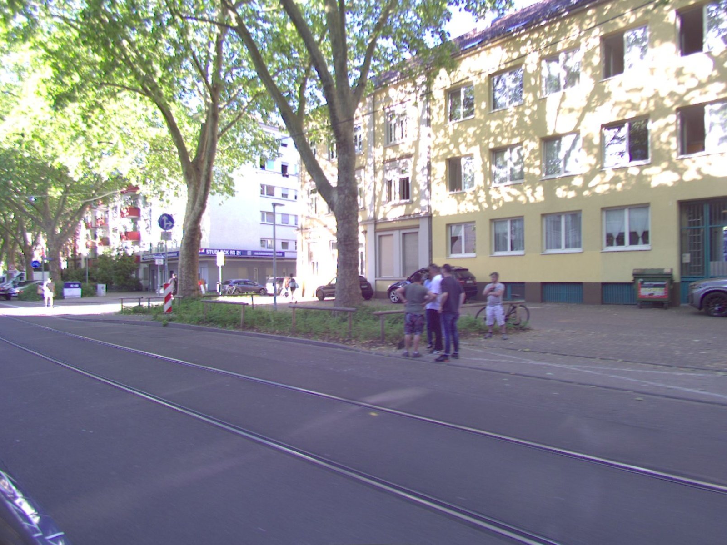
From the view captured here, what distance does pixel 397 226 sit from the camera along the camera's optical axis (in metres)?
26.6

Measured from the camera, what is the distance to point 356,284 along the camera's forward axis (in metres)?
14.0

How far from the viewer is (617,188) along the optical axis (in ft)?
59.3

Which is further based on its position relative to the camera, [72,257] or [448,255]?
[72,257]

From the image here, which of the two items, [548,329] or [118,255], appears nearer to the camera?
[548,329]

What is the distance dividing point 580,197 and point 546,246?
254cm

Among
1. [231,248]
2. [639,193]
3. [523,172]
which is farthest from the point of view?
[231,248]

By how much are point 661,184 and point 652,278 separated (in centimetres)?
367

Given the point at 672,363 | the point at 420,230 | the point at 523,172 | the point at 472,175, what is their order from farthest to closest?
the point at 420,230, the point at 472,175, the point at 523,172, the point at 672,363

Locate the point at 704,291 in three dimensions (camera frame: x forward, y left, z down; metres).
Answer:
(13.57, -10.44, 0.57)

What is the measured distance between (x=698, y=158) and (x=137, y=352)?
62.5 feet

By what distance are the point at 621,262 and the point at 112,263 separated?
57.7 meters

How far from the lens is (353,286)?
1393 centimetres

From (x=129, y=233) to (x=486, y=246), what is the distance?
50.9m

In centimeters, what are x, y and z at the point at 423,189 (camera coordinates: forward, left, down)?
(2505, -334, -447)

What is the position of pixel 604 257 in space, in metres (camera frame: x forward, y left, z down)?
(18.38, -9.95, -0.59)

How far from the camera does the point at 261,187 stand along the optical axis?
47.7 metres

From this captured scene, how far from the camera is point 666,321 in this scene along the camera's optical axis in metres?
12.6

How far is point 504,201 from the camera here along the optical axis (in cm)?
2161

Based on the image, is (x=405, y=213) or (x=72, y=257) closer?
(x=405, y=213)

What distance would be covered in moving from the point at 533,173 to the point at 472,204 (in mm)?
3371

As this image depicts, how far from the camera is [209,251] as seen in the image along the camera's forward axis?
4184cm

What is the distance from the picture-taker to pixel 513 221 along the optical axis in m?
21.6
